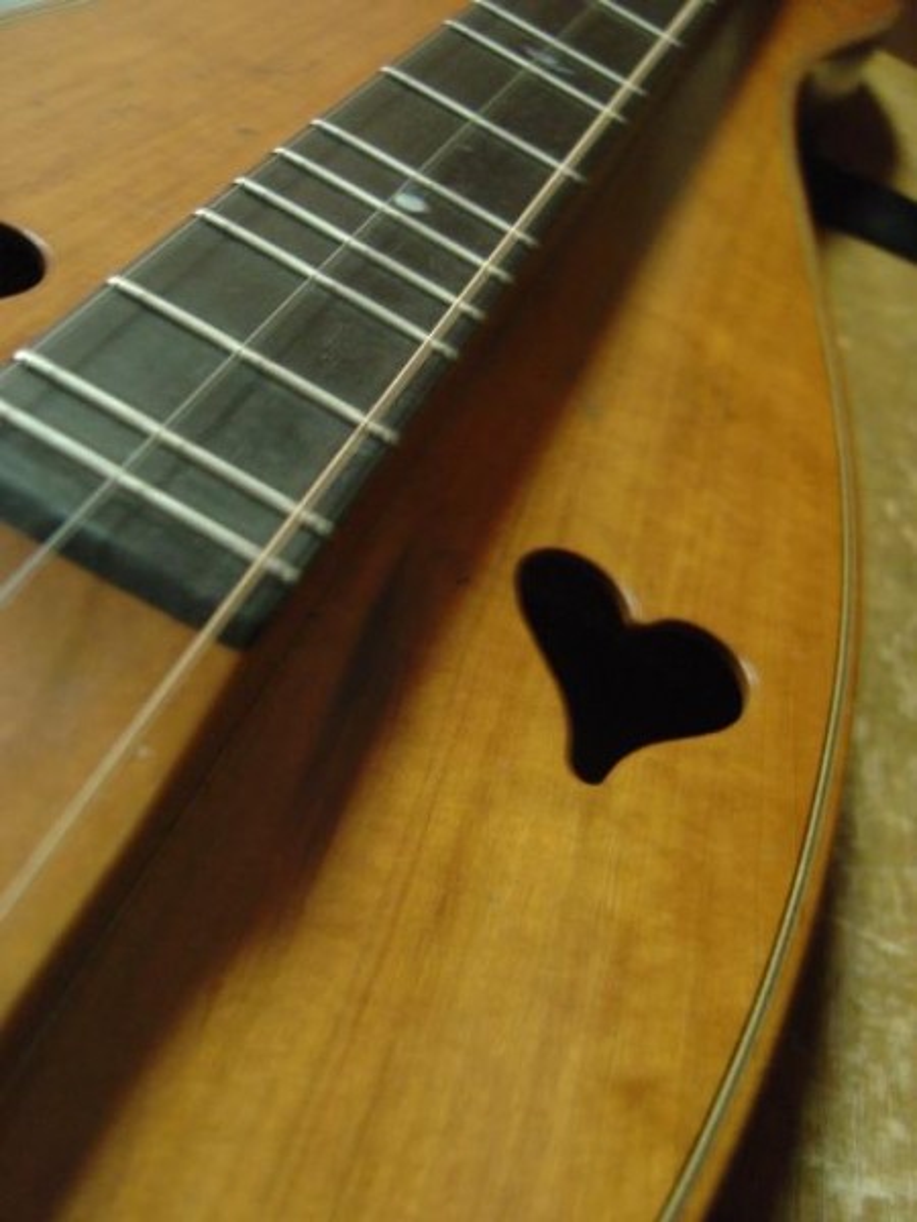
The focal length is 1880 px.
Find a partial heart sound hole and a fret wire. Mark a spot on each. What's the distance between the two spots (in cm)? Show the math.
Partial heart sound hole: at (622, 664), depth ≈ 21.8 cm
Fret wire: at (170, 438), depth ≈ 18.4 cm
Difference in the image plane ≈ 5.2 cm
Depth difference = 21.8 - 18.4 = 3.4 cm
Total distance = sqrt(difference in the image plane^2 + depth difference^2) = sqrt(5.2^2 + 3.4^2) = 6.2 cm
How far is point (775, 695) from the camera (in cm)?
19.9
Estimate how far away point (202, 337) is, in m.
0.195
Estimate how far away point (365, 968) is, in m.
0.166
